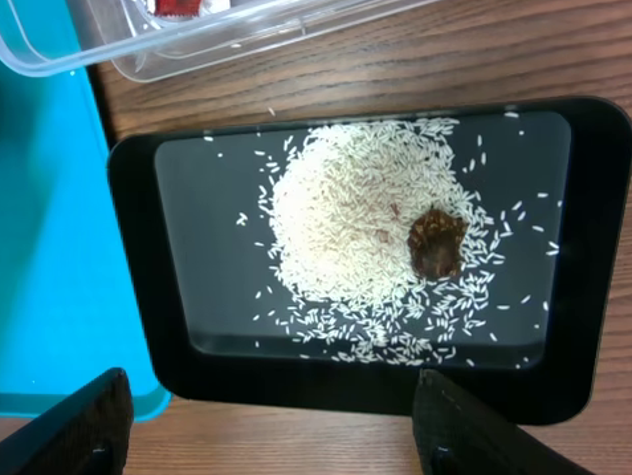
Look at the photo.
pixel (x=395, y=433) range from camera: 33.3 cm
proximity winner pixel (x=396, y=370) vs pixel (x=502, y=147): pixel (x=502, y=147)
pixel (x=296, y=390) vs pixel (x=322, y=101) farther: pixel (x=296, y=390)
depth reading for pixel (x=469, y=407): 7.7 cm
camera-to-pixel (x=367, y=90) distance: 24.9 cm
